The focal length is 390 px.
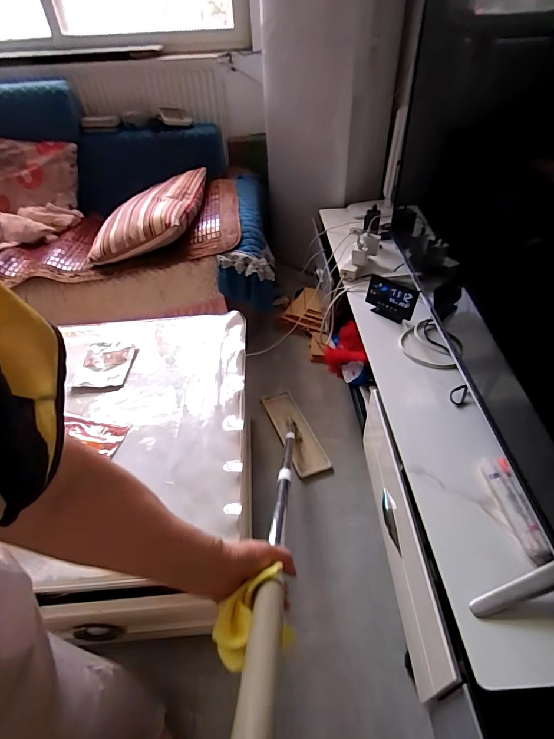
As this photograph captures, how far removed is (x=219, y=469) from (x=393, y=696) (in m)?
0.620

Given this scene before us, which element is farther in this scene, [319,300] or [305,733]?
[319,300]

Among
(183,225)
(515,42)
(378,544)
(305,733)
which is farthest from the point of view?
(515,42)

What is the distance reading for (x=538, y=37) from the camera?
1.726m

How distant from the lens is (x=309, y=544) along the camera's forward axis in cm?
116.5

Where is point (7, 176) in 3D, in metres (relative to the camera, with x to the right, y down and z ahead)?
(-1.191, -0.852, 1.735)

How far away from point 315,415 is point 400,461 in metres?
0.673

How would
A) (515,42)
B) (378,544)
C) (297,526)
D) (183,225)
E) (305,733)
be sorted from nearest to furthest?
(305,733)
(378,544)
(297,526)
(183,225)
(515,42)

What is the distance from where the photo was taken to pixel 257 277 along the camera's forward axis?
4.654 ft

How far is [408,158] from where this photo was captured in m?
2.033

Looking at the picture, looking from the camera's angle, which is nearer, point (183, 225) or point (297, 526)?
point (297, 526)

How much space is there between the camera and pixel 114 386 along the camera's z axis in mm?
990

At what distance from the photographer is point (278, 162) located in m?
2.116

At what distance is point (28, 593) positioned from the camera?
0.432 m

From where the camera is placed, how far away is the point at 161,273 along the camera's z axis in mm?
1460

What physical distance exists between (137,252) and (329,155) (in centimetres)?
109.9

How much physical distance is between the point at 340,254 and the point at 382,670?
1.161 meters

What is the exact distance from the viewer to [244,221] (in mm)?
1566

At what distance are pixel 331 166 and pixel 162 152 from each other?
2.722ft

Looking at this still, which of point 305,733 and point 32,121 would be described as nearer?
point 305,733

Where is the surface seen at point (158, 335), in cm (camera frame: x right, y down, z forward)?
(-34.1, -9.9, 113.3)

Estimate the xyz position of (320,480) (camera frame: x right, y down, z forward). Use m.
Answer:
(0.141, 0.360, 1.275)

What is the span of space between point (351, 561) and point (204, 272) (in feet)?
3.523
